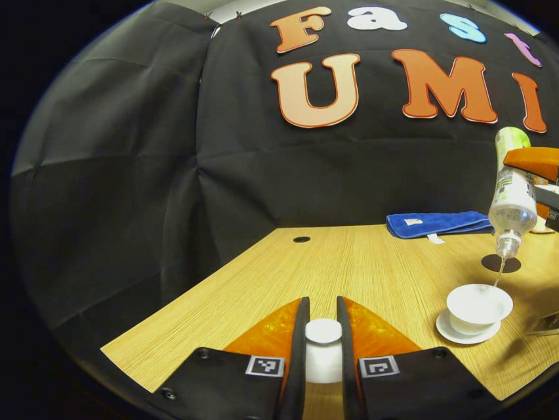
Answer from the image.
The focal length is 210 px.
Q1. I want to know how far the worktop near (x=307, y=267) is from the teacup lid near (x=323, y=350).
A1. approx. 39.3 cm

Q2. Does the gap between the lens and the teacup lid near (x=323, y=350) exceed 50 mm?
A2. yes

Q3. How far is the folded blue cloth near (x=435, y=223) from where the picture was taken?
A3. approx. 51.6 cm

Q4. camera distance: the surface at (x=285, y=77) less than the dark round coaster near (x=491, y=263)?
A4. no

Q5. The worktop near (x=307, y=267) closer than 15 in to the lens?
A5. no

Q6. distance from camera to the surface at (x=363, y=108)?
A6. approx. 56.3 cm

